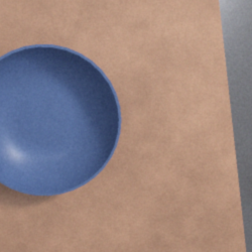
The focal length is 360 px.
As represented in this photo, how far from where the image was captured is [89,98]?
43.1cm

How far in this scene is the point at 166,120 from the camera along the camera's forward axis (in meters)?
0.469

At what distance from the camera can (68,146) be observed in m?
0.446

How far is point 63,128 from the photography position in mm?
441

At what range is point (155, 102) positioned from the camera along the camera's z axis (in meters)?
0.461

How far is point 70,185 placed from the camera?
0.423m
